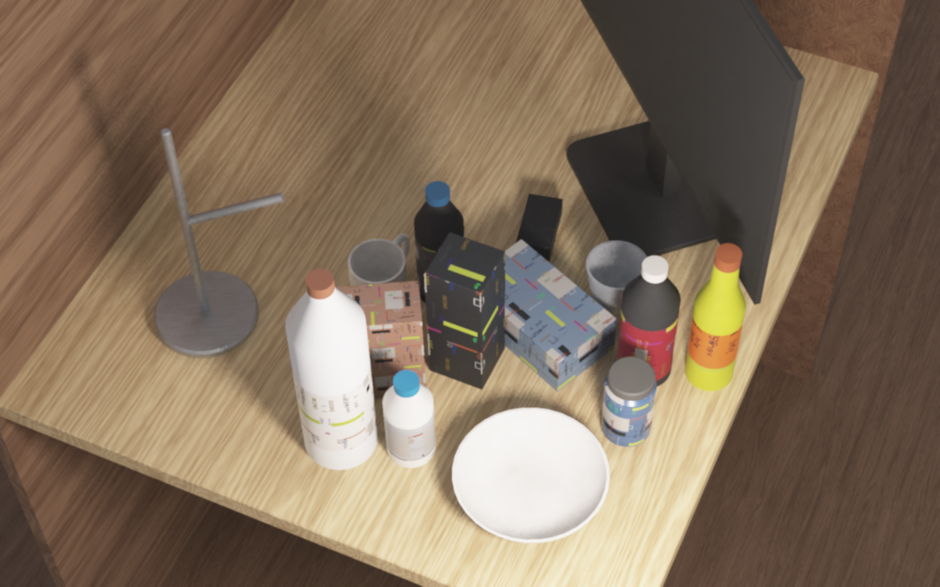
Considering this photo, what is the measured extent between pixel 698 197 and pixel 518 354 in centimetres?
29.4

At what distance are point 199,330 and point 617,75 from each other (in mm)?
711

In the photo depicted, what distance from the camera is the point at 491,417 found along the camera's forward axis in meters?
2.028

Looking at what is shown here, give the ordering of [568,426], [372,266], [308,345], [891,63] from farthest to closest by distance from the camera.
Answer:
[891,63] → [372,266] → [568,426] → [308,345]

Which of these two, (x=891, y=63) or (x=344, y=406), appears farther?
(x=891, y=63)

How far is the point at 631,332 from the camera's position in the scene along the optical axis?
2.024 m

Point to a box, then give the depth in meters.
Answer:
[540,223], 2.229 meters

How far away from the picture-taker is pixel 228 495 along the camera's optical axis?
201.9cm

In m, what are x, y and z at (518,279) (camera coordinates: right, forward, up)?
(0.060, 2.130, 0.017)

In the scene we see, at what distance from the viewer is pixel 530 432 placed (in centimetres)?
204.3

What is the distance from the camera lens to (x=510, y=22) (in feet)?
8.199

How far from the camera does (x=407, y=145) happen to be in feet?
7.723

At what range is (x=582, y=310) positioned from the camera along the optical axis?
2099mm

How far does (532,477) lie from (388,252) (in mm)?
352

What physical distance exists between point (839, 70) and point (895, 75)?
1.104m

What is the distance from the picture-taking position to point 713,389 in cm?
209.8

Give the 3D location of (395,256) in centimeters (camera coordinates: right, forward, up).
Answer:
(-9.4, 216.5, 4.7)

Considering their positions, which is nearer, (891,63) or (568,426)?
(568,426)
